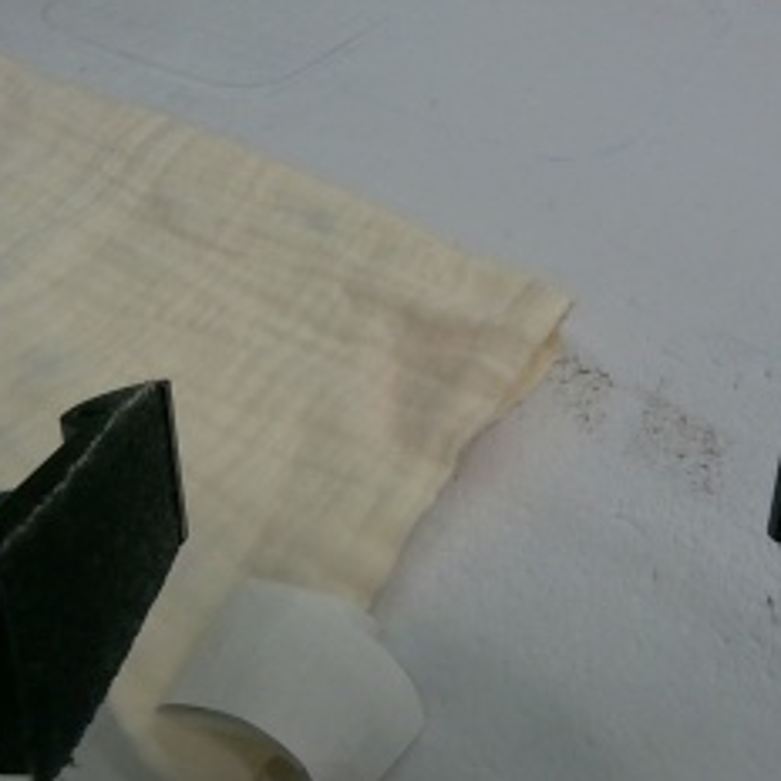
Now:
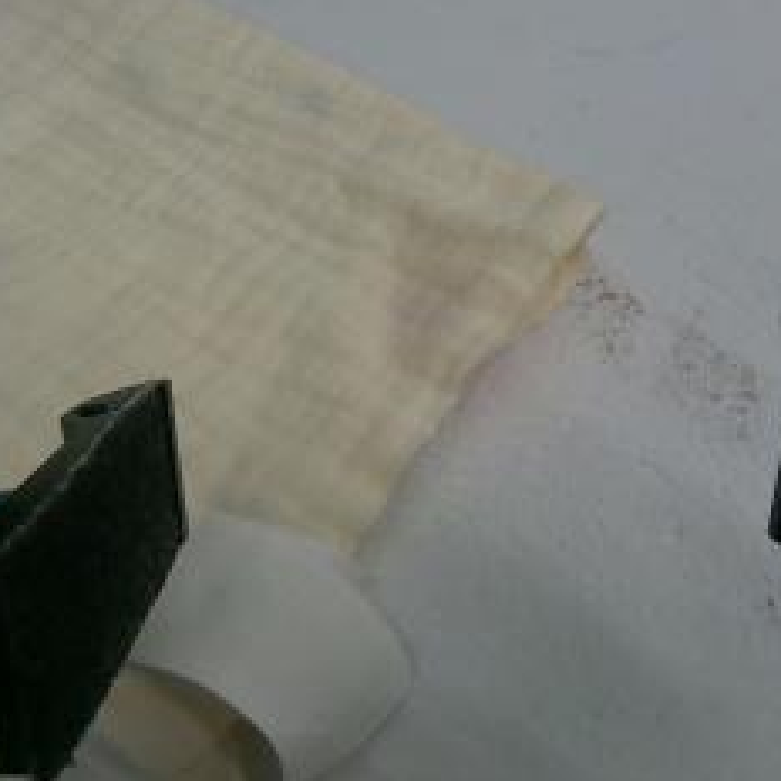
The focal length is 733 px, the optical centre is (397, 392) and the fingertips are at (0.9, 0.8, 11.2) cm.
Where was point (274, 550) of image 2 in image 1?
[299, 606]
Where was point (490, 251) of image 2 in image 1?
[476, 342]
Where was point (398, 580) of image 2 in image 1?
[409, 631]
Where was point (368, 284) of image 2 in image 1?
[372, 375]
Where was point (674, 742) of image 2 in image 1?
[661, 762]
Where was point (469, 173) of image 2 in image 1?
[455, 275]
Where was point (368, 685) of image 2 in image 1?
[386, 719]
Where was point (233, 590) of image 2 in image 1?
[266, 640]
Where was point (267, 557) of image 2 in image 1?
[293, 612]
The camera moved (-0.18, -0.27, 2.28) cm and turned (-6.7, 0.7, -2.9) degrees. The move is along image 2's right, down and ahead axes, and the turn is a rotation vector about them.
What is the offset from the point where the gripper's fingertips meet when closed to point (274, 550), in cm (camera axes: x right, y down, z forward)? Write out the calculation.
In image 1: (299, 606)
Lens distortion: small
With the camera's turn undone = (299, 606) rotated by (6.7, -0.7, 2.9) degrees = (284, 511)
Parallax in y = 511 - 550 = -39 px
Pixels from centre = 511 - 392 = 119 px
Depth = (focal length * move down - pixels from centre * move ahead) / parallax = (733 * (-0.27) - 119 * 2.28) / (-39) = (-197.91 - 271.32) / (-39) = -469.23 / (-39) = 12.0 cm
Right of the camera = (x - centre x) * depth / focal length = (274 - 397) * 12.0 / 733 = -2.0 cm
Down from the camera = (y - centre y) * depth / focal length = (550 - 392) * 12.0 / 733 = 2.6 cm
Offset = (right, down, depth) - fingertips = (-2.0, 2.6, 12.0) - (0.9, 0.8, 11.2) = (-2.9, 1.8, 0.8) cm
Would the fingertips close on that exact spot? no
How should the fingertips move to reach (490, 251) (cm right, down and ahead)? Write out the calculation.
In image 1: (476, 342)
Lens distortion: small, but there's too little parallax to triangulate reliably
Depth by eye ~ 17.8 cm
Right of the camera = (x - centre x) * depth / focal length = (490 - 397) * 17.8 / 733 = 2.3 cm
Down from the camera = (y - centre y) * depth / focal length = (251 - 392) * 17.8 / 733 = -3.4 cm
Offset = (right, down, depth) - fingertips = (2.3, -3.4, 17.8) - (0.9, 0.8, 11.2) = (1.4, -4.2, 6.6) cm
Would the fingertips close on that exact spot? no
